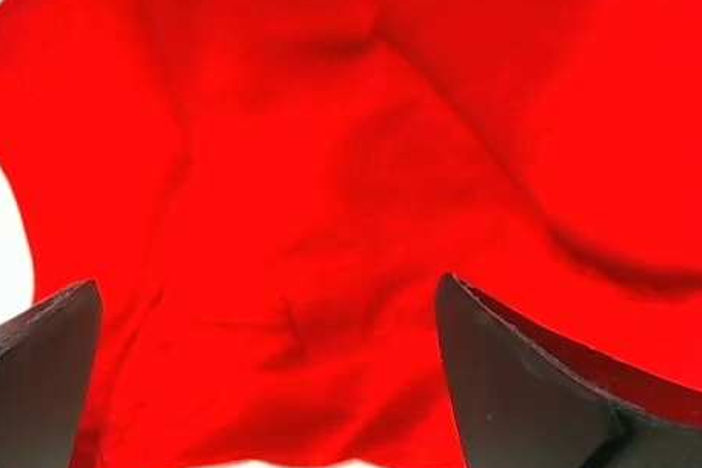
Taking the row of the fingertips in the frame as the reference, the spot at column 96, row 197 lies above it.
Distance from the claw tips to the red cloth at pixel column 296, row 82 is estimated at 0.085 m.
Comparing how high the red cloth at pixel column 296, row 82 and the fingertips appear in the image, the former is higher.
